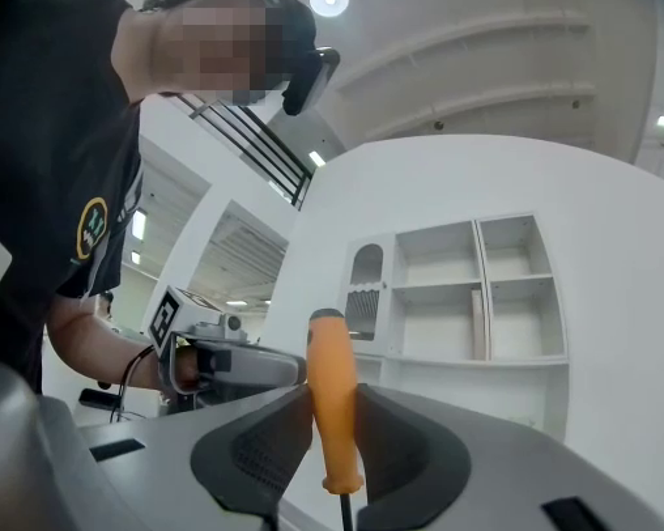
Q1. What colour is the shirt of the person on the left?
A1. The person's shirt is mostly black.

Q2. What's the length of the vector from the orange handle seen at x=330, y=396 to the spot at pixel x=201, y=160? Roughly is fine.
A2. 7 ft

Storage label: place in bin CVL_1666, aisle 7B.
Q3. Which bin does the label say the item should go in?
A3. The label says it should go in bin CVL_1666.

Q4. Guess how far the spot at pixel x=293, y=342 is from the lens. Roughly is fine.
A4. 5 ft

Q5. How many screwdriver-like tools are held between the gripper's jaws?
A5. There is one tool held between the jaws.

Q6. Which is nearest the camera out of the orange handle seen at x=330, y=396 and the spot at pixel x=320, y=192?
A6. The orange handle seen at x=330, y=396

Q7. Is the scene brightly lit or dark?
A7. The scene is brightly lit, with ceiling lights on indoors.

